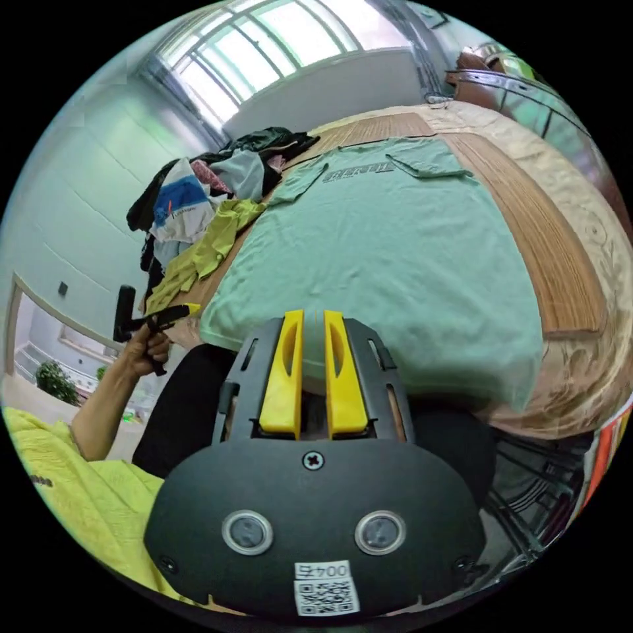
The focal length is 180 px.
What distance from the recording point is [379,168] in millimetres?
396

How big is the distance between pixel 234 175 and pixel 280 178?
0.208 metres

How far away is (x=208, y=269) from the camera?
0.537 meters

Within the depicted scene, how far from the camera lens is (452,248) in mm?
206

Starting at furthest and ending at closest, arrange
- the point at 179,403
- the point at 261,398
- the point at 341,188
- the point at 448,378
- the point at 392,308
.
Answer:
the point at 341,188
the point at 179,403
the point at 392,308
the point at 448,378
the point at 261,398

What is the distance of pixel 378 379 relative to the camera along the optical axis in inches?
2.96

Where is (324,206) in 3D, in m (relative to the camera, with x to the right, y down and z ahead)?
(0.022, -0.289, 0.409)

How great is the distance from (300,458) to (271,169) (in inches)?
36.27

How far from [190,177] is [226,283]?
0.582 metres

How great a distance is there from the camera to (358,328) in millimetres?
102

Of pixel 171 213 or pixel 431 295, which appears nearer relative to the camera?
pixel 431 295

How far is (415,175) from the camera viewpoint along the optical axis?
31.5 centimetres

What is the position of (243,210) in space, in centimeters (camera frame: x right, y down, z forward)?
(-26.2, -40.3, 56.8)

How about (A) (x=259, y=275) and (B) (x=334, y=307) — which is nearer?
(B) (x=334, y=307)

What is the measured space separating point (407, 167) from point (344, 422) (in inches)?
22.43

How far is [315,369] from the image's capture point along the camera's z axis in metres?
0.246

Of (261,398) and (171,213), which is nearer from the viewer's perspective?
(261,398)

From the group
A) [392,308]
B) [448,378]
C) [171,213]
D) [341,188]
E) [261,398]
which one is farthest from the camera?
[171,213]

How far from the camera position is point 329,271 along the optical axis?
0.291 metres

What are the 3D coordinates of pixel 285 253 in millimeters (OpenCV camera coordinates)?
(-65, -145, 371)

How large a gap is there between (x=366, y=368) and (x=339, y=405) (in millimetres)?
22

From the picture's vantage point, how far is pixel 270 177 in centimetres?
62.3

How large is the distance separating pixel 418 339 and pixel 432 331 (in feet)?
0.063
